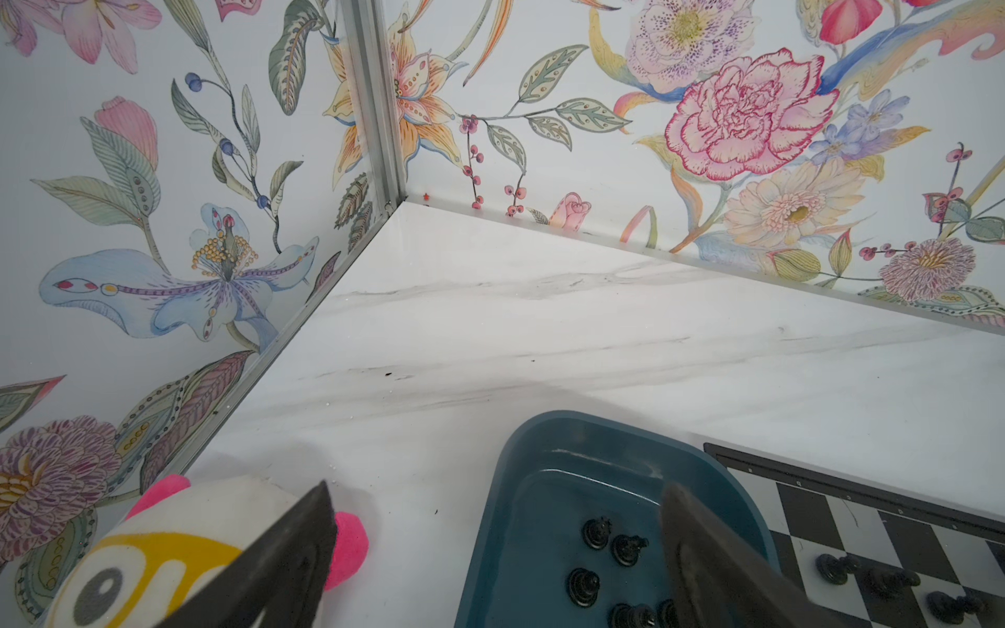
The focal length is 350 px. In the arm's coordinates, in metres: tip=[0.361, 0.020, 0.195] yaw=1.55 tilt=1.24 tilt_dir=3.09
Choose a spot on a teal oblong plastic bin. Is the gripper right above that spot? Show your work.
Teal oblong plastic bin: pixel (581, 467)
Spot straight below the gripper: (478, 587)
Gap right in the picture ≈ 0.080 m
Gap up in the picture ≈ 0.077 m
Picture right, in the arm's axes = (cos(yaw), sin(yaw)) = (cos(1.55), sin(1.55)) = (0.021, 1.000)
Picture up, in the arm's axes = (-sin(yaw), cos(yaw)) = (-1.000, 0.021)
Move = gap right * picture right + gap up * picture up = 0.080 * (0.021, 1.000) + 0.077 * (-1.000, 0.021) = (-0.075, 0.082) m
Goal = tip + move = (0.361, 0.020) + (-0.075, 0.082) = (0.286, 0.102) m
Distance to move = sqrt((-0.075)^2 + 0.082^2) = 0.111 m
Lined up (within 0.02 m)? 0.111 >= 0.02, so no
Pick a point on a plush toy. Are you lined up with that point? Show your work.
Plush toy: pixel (186, 528)
Spot straight below the gripper: (478, 587)
Gap right in the picture ≈ -0.147 m
Gap up in the picture ≈ 0.021 m
Picture right, in the arm's axes = (cos(yaw), sin(yaw)) = (cos(1.55), sin(1.55)) = (0.021, 1.000)
Picture up, in the arm's axes = (-sin(yaw), cos(yaw)) = (-1.000, 0.021)
Move = gap right * picture right + gap up * picture up = -0.147 * (0.021, 1.000) + 0.021 * (-1.000, 0.021) = (-0.024, -0.147) m
Goal = tip + move = (0.361, 0.020) + (-0.024, -0.147) = (0.337, -0.127) m
Distance to move = sqrt((-0.024)^2 + (-0.147)^2) = 0.149 m
Lined up (within 0.02 m)? 0.149 >= 0.02, so no
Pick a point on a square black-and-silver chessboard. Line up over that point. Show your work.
Square black-and-silver chessboard: pixel (825, 515)
Spot straight below the gripper: (478, 587)
Gap right in the picture ≈ 0.254 m
Gap up in the picture ≈ 0.044 m
Picture right, in the arm's axes = (cos(yaw), sin(yaw)) = (cos(1.55), sin(1.55)) = (0.021, 1.000)
Picture up, in the arm's axes = (-sin(yaw), cos(yaw)) = (-1.000, 0.021)
Move = gap right * picture right + gap up * picture up = 0.254 * (0.021, 1.000) + 0.044 * (-1.000, 0.021) = (-0.039, 0.255) m
Goal = tip + move = (0.361, 0.020) + (-0.039, 0.255) = (0.322, 0.275) m
Distance to move = sqrt((-0.039)^2 + 0.255^2) = 0.258 m
Lined up before the move (within 0.02 m)? 0.258 >= 0.02, so no
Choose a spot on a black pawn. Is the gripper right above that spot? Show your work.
Black pawn: pixel (835, 568)
Spot straight below the gripper: (478, 587)
Gap right in the picture ≈ 0.235 m
Gap up in the picture ≈ 0.013 m
Picture right, in the arm's axes = (cos(yaw), sin(yaw)) = (cos(1.55), sin(1.55)) = (0.021, 1.000)
Picture up, in the arm's axes = (-sin(yaw), cos(yaw)) = (-1.000, 0.021)
Move = gap right * picture right + gap up * picture up = 0.235 * (0.021, 1.000) + 0.013 * (-1.000, 0.021) = (-0.008, 0.235) m
Goal = tip + move = (0.361, 0.020) + (-0.008, 0.235) = (0.353, 0.255) m
Distance to move = sqrt((-0.008)^2 + 0.235^2) = 0.235 m
Lined up (within 0.02 m)? 0.235 >= 0.02, so no
